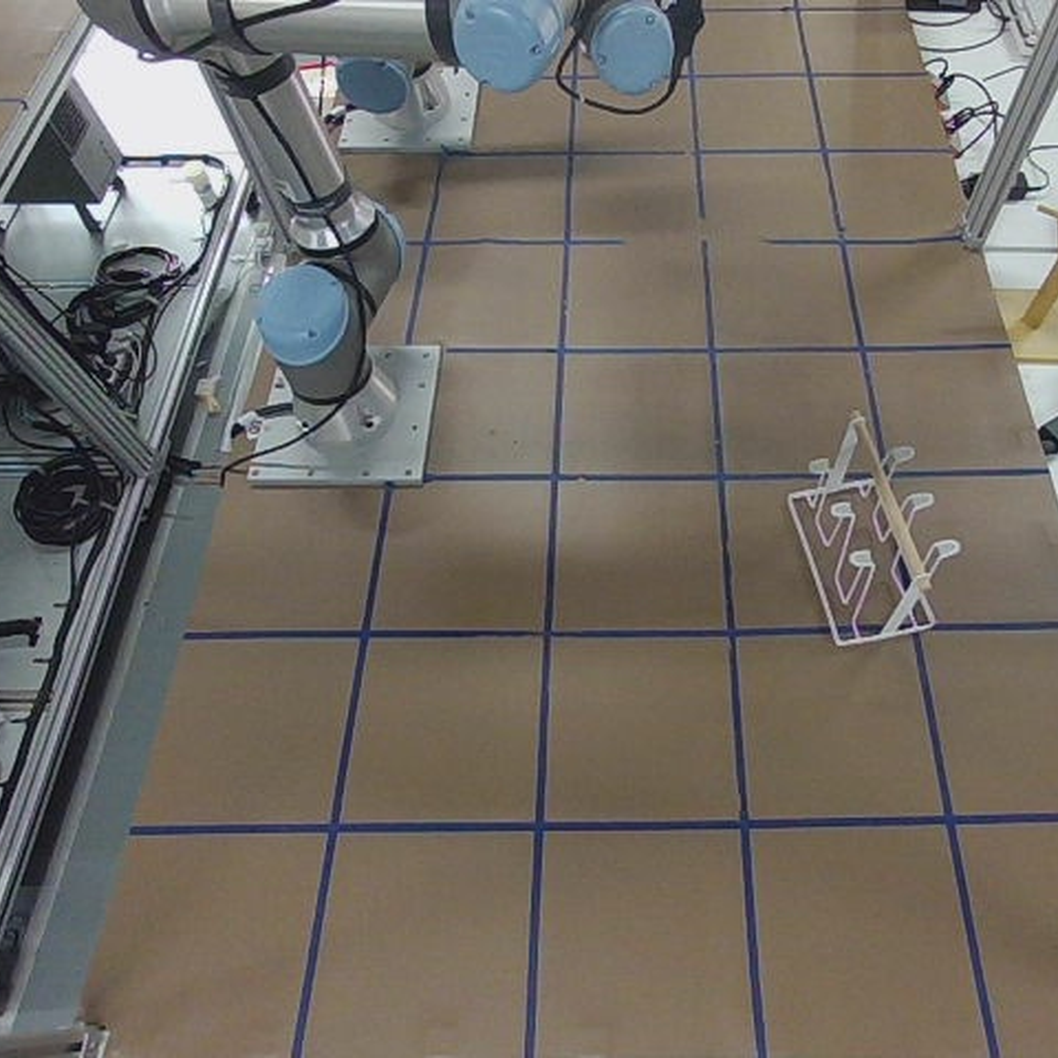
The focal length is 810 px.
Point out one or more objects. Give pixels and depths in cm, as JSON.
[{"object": "white wire cup rack", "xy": [871, 583], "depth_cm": 108.7}, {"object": "wooden mug tree stand", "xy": [1054, 322], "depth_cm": 140.2}, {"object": "aluminium frame post", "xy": [1006, 166], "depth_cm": 126.8}, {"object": "black power adapter", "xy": [1056, 433], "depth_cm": 128.0}]
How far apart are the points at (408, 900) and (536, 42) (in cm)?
85.9
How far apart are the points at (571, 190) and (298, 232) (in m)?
0.579
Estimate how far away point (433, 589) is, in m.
1.096
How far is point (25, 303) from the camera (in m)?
1.565
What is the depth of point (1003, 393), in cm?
125.3
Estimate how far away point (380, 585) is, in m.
1.098
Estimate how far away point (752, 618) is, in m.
1.069
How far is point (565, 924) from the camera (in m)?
0.895
